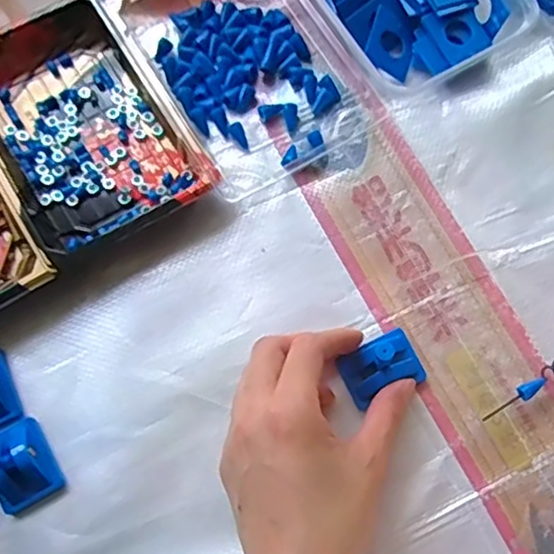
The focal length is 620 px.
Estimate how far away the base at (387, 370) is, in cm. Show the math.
Endpoints: (347, 390), (417, 354)
Physical span: about 4.5 cm
Apparent span = sqrt((417 - 347)^2 + (390 - 354)^2) = 79 px
Depth = focal length * physical span / apparent span = 620 * 4.5 / 79 = 35.3 cm
